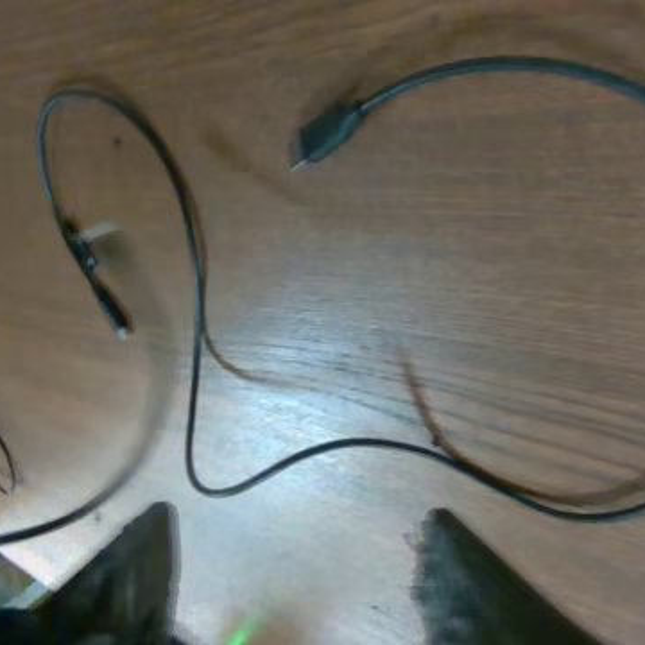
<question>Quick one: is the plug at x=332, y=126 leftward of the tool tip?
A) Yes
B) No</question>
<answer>B</answer>
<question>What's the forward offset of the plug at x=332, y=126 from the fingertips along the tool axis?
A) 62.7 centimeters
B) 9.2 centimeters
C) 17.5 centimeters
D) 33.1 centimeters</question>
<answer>C</answer>
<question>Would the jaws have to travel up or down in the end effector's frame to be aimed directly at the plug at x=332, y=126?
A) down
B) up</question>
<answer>B</answer>
